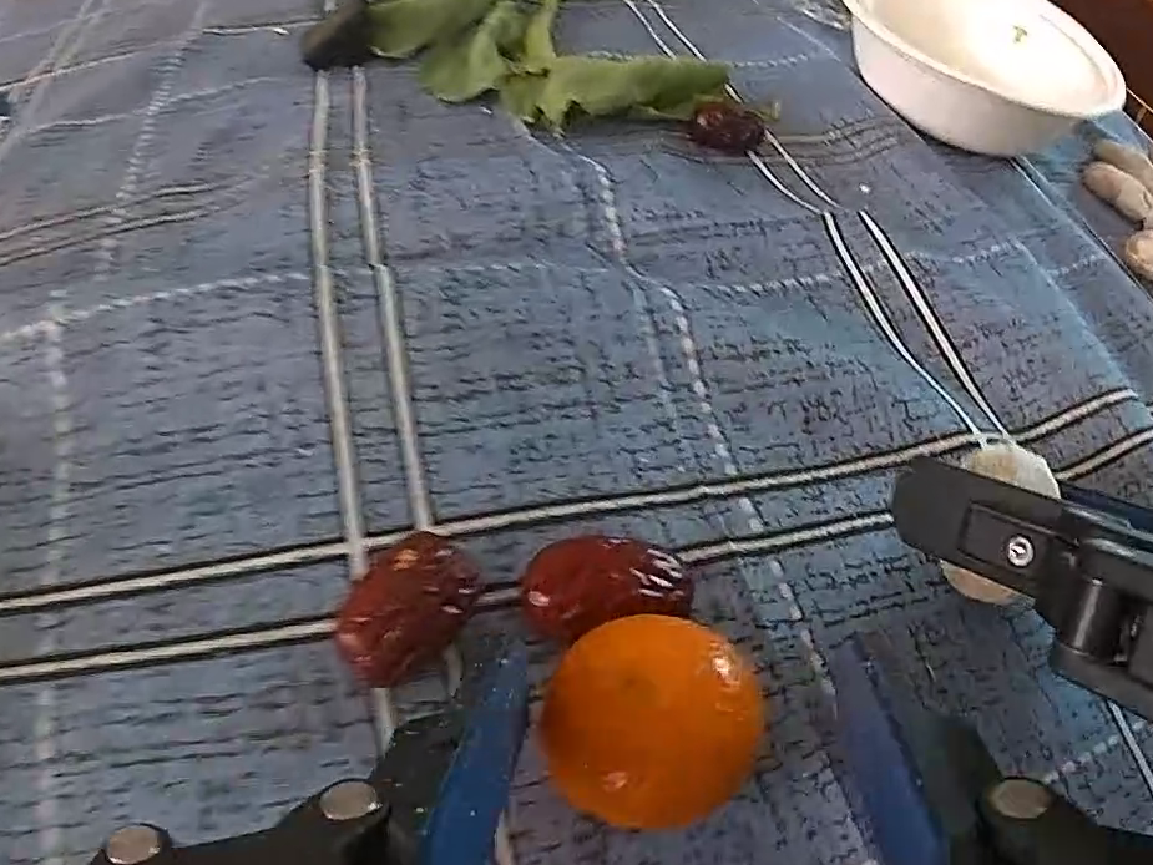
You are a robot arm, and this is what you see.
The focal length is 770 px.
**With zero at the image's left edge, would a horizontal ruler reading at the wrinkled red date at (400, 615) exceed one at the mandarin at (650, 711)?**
No

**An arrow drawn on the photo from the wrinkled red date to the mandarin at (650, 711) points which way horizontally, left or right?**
Right

